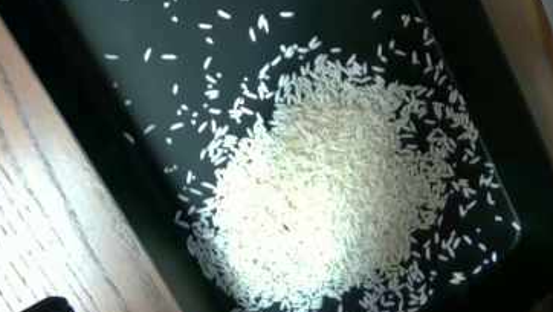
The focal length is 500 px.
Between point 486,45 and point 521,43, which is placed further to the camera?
point 521,43

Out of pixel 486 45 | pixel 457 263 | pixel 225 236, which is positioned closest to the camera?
pixel 486 45

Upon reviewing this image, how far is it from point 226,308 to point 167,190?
0.227ft

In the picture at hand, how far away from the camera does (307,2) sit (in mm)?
248

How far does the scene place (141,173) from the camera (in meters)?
0.247

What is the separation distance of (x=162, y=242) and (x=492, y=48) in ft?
0.610

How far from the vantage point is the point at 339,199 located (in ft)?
0.861

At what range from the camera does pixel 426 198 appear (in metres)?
0.269

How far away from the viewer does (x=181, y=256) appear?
0.253 meters

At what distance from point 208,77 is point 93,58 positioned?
2.13 inches

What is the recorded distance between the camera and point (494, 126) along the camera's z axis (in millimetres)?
259

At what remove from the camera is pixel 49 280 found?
0.824ft

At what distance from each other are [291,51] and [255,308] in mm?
135

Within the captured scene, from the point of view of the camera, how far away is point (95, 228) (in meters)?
0.251

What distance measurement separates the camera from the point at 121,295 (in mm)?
257

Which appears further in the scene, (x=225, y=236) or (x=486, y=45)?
(x=225, y=236)

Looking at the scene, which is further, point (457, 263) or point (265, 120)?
point (457, 263)

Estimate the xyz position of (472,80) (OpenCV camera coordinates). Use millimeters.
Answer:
(103, -40, 255)

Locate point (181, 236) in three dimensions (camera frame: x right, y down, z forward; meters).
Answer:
(-0.048, 0.040, 0.254)

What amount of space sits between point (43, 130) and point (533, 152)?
24.2 centimetres

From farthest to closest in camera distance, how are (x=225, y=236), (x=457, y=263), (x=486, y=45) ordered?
(x=457, y=263), (x=225, y=236), (x=486, y=45)

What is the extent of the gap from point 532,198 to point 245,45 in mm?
174

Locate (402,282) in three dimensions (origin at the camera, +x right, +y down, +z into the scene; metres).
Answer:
(0.070, 0.070, 0.274)
